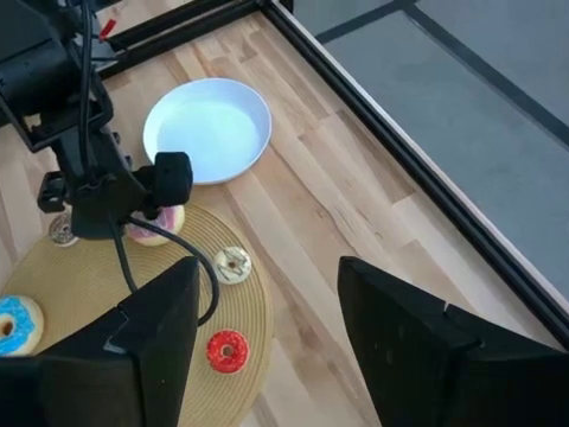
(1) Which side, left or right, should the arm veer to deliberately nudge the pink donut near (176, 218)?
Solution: left
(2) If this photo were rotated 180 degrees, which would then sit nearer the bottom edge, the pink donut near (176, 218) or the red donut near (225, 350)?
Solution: the pink donut
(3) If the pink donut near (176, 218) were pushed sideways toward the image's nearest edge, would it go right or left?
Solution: left
